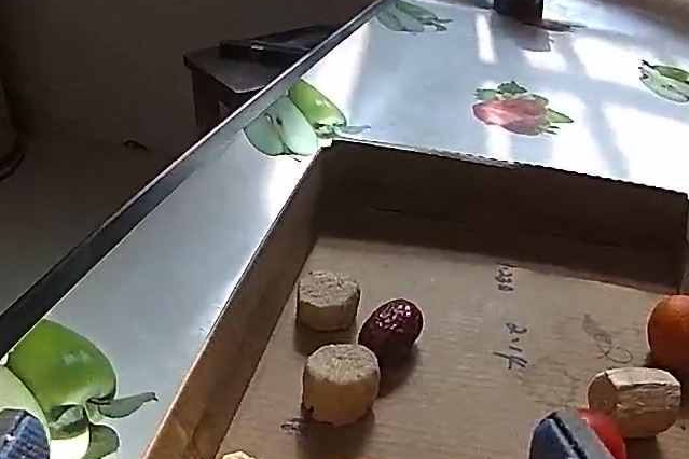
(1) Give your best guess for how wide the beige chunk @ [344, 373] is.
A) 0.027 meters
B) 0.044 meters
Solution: A
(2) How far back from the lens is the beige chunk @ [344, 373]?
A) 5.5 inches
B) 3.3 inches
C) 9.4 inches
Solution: C
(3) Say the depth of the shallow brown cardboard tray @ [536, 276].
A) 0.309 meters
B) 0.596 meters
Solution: A
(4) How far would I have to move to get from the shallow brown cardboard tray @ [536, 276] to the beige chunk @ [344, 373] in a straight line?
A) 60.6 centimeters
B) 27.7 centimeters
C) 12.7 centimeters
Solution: C
